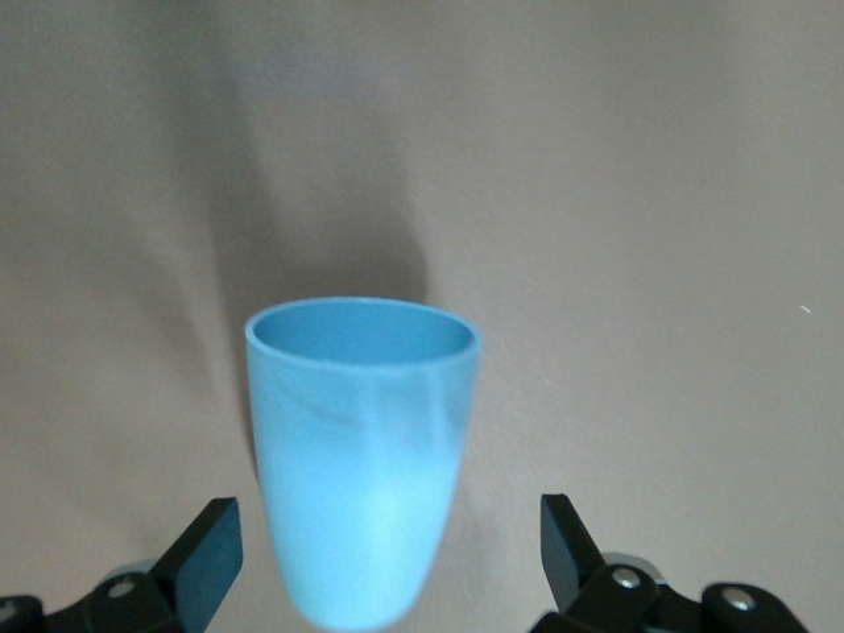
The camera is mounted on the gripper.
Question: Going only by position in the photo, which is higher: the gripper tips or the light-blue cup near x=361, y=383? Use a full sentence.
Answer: In the photo, the light-blue cup near x=361, y=383 appears higher than the gripper tips.

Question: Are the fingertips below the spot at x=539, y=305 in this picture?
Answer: Yes.

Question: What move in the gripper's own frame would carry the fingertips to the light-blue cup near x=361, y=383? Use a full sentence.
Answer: The fingertips will meet the light-blue cup after a gripper-frame move of 0.008 meters left, 0.042 meters up and 0.007 meters back.

